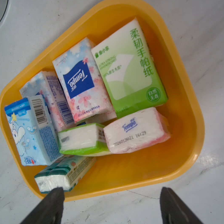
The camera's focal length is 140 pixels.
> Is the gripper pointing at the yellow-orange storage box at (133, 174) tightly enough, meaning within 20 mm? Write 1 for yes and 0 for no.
0
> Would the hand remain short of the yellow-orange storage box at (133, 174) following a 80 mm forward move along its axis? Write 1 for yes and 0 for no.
0
